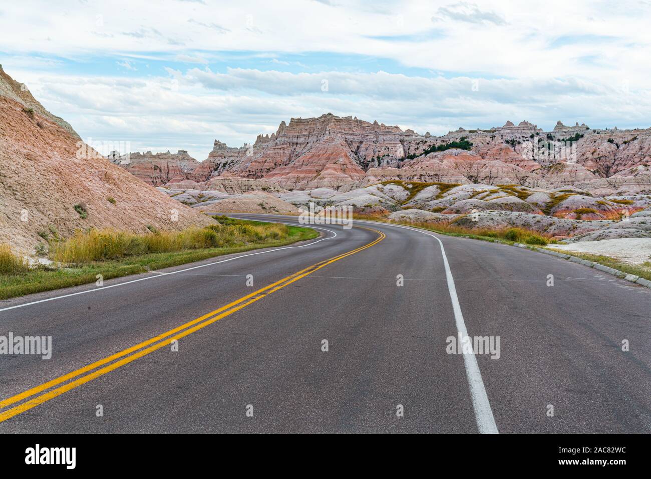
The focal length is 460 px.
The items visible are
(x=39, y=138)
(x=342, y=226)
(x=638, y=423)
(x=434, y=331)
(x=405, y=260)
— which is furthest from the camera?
(x=342, y=226)

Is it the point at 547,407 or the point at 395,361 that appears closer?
the point at 547,407

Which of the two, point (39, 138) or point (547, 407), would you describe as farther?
point (39, 138)

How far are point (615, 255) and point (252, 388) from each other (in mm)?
21305

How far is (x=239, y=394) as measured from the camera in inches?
178

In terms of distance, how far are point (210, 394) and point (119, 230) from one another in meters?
19.1

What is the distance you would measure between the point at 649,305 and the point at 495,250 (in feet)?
43.1

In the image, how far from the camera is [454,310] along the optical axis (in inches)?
341

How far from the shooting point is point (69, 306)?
27.6 ft

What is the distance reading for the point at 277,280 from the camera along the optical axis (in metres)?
12.0

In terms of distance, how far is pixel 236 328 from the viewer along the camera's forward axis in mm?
7055

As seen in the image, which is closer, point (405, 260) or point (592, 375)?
point (592, 375)

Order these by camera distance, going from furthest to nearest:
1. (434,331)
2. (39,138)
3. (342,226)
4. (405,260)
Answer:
(342,226) → (39,138) → (405,260) → (434,331)

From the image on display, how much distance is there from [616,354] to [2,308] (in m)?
9.89

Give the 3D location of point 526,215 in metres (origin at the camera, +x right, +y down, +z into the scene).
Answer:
(21.99, -2.63, 50.12)

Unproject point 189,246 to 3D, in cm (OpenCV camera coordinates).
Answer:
(-637, 33, 2141)

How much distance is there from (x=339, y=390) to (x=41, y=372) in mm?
3311

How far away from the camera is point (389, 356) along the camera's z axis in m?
5.78

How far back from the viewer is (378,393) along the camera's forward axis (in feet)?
15.1

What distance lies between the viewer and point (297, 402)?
14.3 feet

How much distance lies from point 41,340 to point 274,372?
3.49 metres

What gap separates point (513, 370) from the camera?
5355mm

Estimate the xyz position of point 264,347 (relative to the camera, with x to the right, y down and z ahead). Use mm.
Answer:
(-812, 1437, 6117)
